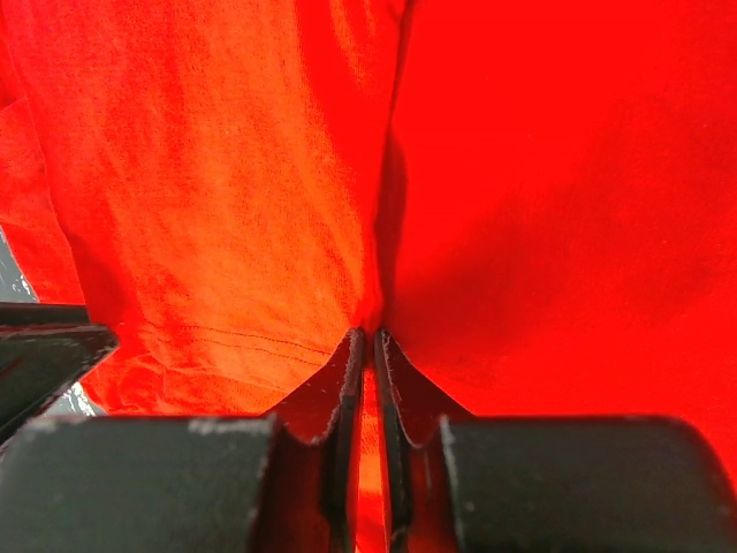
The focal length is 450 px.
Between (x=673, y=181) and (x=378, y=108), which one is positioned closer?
(x=673, y=181)

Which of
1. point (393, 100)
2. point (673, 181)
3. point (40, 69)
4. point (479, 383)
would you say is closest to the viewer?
point (673, 181)

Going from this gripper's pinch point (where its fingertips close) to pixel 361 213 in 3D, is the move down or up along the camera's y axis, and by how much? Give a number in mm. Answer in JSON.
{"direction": "up", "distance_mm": 39}

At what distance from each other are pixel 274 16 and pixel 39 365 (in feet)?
0.524

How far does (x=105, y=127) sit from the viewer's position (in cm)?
17.2

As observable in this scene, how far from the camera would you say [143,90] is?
0.506 feet

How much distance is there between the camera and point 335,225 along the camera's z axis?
0.452 feet

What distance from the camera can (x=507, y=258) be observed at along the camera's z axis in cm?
11.7

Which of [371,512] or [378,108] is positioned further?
[371,512]

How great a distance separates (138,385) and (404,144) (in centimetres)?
20.9

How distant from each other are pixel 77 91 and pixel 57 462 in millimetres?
187

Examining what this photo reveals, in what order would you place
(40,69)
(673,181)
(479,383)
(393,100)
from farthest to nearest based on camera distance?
(40,69), (479,383), (393,100), (673,181)

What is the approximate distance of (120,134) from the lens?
0.556 feet

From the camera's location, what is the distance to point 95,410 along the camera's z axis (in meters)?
0.304

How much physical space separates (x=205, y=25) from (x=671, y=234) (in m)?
0.136

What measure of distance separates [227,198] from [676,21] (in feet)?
0.430

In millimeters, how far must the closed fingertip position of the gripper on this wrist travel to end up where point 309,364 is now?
31

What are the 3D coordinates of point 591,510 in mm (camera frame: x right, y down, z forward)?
(15, 15, 30)

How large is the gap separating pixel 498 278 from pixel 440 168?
0.033 m

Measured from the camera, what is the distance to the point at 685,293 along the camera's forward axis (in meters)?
0.100

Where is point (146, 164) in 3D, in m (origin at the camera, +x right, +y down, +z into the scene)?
(-0.085, -0.044, 0.169)

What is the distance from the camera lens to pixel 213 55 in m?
0.135

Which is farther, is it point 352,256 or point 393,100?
point 352,256

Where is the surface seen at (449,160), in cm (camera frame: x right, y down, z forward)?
(1.9, -3.1, 11.4)

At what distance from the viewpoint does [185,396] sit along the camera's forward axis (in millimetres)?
226

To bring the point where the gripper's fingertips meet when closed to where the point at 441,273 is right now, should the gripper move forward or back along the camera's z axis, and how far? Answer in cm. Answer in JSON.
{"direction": "back", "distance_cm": 2.1}

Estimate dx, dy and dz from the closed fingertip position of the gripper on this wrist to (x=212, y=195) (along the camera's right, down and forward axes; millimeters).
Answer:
(-55, -50, 10)
